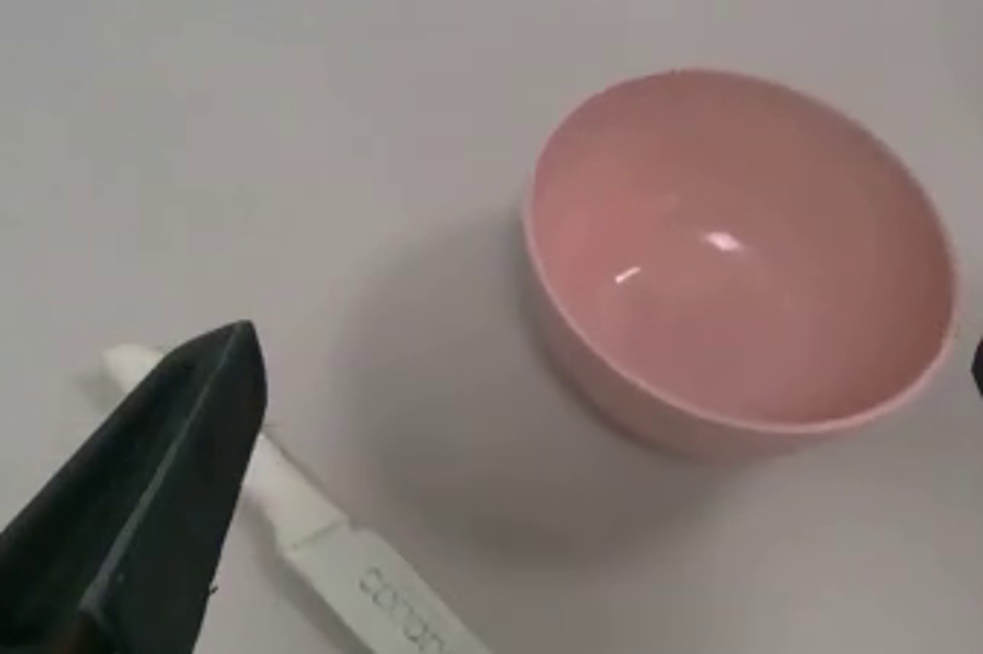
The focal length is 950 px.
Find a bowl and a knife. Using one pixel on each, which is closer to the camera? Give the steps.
Bowl: pixel (734, 254), depth ≈ 38.2 cm
Knife: pixel (341, 571), depth ≈ 29.9 cm
Comparison: 29.9 < 38.2
Answer: knife
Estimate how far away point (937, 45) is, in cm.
51.6
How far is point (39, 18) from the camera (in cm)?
40.8
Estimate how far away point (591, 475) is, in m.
0.343
